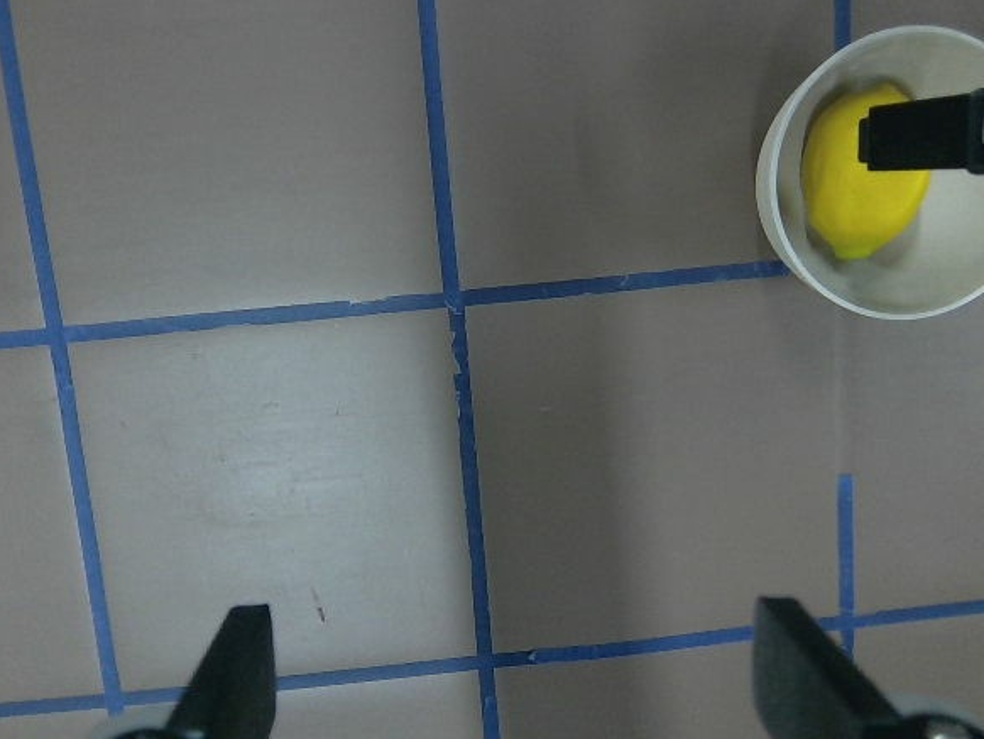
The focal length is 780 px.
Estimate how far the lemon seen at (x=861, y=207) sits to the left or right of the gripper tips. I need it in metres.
0.208 right
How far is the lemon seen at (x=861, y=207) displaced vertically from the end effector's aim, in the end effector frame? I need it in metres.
0.097 up
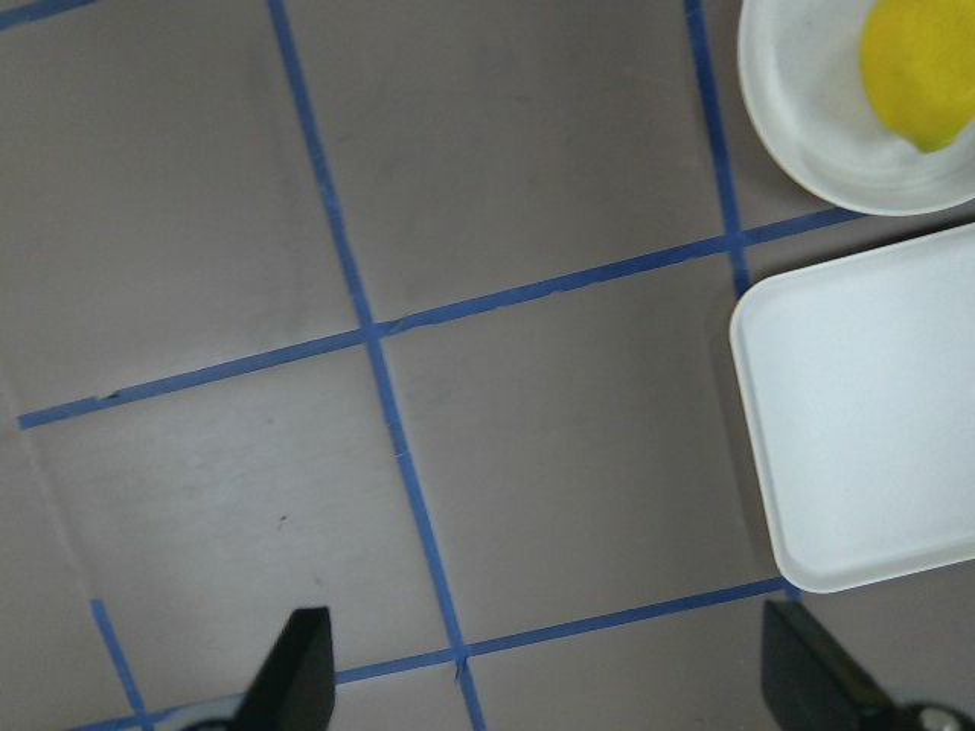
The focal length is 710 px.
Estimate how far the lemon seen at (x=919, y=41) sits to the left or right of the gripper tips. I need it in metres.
0.207 right
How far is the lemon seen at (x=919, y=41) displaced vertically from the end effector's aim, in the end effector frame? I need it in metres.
0.200 up
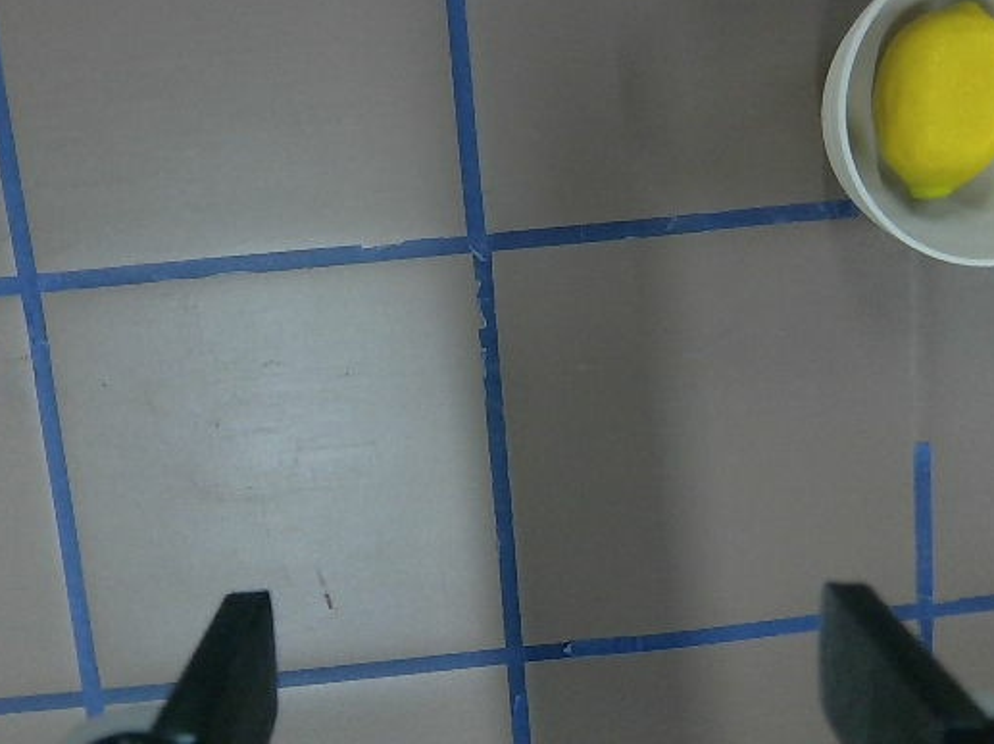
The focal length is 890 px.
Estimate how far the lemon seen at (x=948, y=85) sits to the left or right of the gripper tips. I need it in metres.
0.209 right
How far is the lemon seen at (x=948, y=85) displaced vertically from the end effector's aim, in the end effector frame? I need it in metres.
0.122 up
